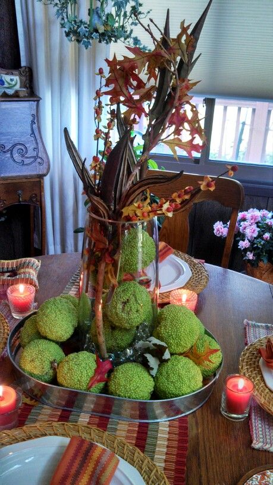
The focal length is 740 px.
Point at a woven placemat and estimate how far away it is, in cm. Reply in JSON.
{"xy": [164, 298], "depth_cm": 171.4}
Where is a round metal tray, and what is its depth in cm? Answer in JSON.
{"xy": [103, 399], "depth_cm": 131.5}
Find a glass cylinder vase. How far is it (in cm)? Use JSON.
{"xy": [118, 284], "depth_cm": 134.4}
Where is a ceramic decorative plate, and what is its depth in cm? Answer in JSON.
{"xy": [170, 274], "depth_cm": 183.6}
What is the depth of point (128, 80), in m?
1.273
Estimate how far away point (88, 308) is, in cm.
137.2
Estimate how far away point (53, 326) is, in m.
1.380
